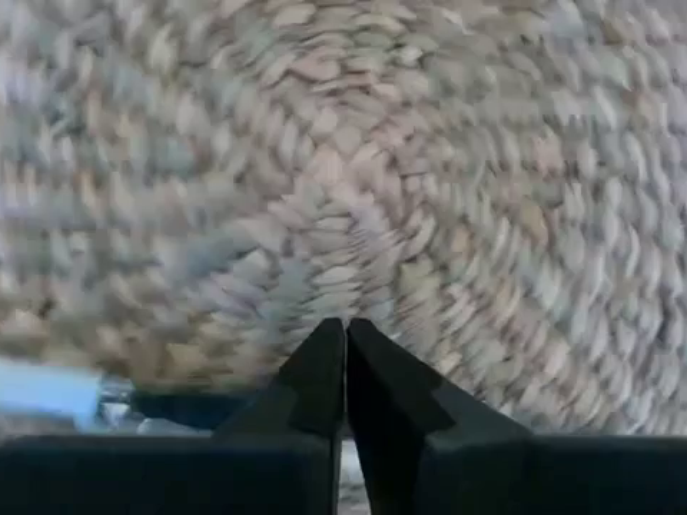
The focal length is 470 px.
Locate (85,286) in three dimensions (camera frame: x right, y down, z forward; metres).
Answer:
(-0.058, 0.007, 0.099)

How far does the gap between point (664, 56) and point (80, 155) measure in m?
0.159

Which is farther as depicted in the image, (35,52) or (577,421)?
(577,421)

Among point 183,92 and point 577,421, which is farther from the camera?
point 577,421

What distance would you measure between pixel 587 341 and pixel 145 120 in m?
0.126

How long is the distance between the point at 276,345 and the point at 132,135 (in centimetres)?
5.8

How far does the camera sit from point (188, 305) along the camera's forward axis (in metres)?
0.105

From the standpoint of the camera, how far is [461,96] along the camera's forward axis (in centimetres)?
12.2

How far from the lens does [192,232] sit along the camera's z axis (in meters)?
0.105

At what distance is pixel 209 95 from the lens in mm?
105

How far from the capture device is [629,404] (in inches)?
5.34

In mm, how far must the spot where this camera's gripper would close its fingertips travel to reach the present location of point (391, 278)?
19

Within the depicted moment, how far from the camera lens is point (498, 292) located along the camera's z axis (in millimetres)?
123

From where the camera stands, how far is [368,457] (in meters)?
0.085

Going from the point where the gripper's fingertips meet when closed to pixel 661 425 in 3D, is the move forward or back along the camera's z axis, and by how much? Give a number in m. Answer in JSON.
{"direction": "forward", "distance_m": 0.029}

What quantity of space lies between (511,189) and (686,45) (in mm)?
72

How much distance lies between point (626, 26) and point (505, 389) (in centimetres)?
10.6

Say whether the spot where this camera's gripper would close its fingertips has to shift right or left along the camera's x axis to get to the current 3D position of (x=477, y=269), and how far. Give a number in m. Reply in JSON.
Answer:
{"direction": "right", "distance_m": 0.033}

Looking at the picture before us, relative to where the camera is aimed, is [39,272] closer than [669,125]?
Yes

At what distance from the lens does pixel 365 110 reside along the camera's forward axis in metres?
0.114

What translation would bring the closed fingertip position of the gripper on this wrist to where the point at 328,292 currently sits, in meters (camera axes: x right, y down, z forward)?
(-0.004, -0.010, 0.002)

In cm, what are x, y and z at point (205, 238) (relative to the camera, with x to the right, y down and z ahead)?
(-3.2, -0.4, 10.5)

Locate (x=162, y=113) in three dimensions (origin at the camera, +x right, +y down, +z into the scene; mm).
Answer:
(-41, -33, 103)

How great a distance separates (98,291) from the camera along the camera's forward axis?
10.0 centimetres
